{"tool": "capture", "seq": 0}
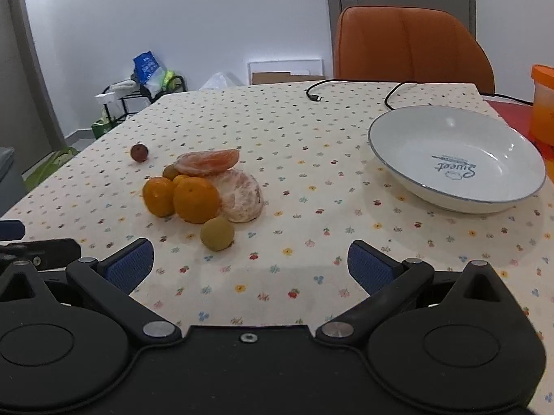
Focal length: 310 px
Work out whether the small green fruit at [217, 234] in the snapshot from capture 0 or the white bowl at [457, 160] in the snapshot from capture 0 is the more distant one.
white bowl
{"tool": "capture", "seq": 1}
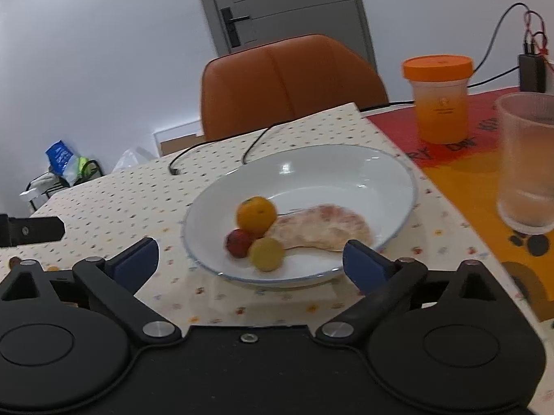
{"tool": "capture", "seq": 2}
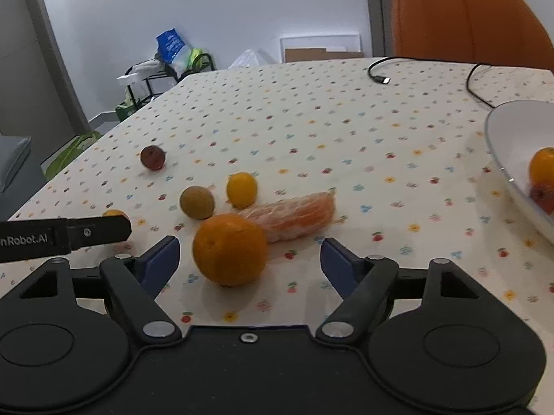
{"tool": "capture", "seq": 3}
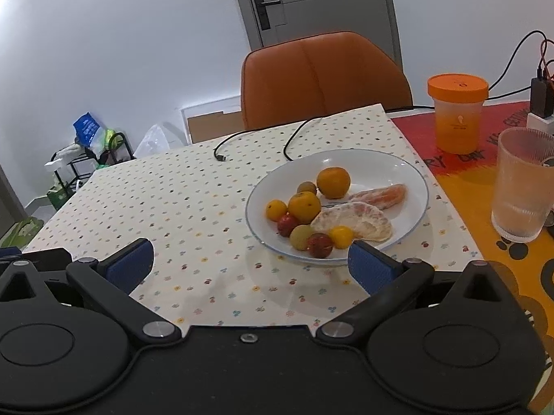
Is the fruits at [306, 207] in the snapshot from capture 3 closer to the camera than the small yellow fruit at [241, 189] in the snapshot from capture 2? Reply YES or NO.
NO
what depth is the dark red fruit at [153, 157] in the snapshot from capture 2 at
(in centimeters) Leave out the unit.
29.3
